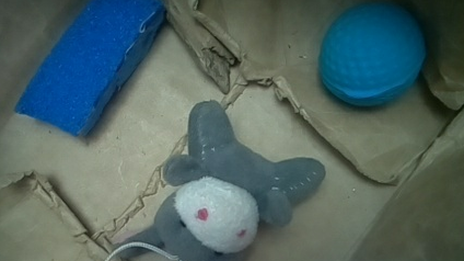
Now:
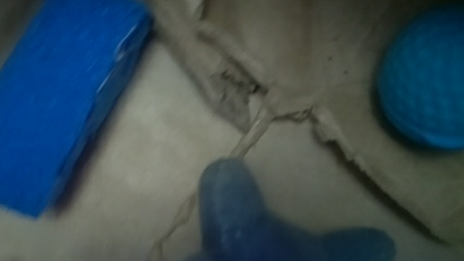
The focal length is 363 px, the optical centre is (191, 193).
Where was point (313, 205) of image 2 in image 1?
[272, 148]
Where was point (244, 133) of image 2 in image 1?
[226, 94]
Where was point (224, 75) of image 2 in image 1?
[212, 49]
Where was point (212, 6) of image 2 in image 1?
[206, 3]
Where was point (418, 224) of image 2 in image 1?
[351, 167]
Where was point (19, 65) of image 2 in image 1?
[76, 31]
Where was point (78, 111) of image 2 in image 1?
[112, 63]
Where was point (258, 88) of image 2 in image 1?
[236, 62]
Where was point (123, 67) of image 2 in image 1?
[144, 40]
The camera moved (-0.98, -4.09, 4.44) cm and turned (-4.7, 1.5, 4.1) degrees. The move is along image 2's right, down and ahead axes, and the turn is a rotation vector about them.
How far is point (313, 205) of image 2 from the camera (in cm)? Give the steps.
Match in image 1: (272, 148)
Lens distortion: small
With the camera's turn undone = (272, 148) rotated by (4.7, -1.5, -4.1) degrees = (259, 112)
Disparity in y = 112 - 205 = -93 px
Pixels from centre = 112 - 193 = -81 px
Depth = (focal length * move down - pixels from centre * move ahead) / disparity = (363 * (-4.09) - (-81) * 4.44) / (-93) = (-1484.67 - (-359.64)) / (-93) = -1125.03 / (-93) = 12.1 cm
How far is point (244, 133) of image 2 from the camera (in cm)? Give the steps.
Match in image 1: (226, 94)
Lens distortion: small
With the camera's turn undone = (226, 94) rotated by (4.7, -1.5, -4.1) degrees = (209, 59)
Disparity in y = 59 - 133 = -74 px
Pixels from centre = 59 - 193 = -134 px
Depth = (focal length * move down - pixels from centre * move ahead) / disparity = (363 * (-4.09) - (-134) * 4.44) / (-74) = (-1484.67 - (-594.96)) / (-74) = -889.71 / (-74) = 12.0 cm
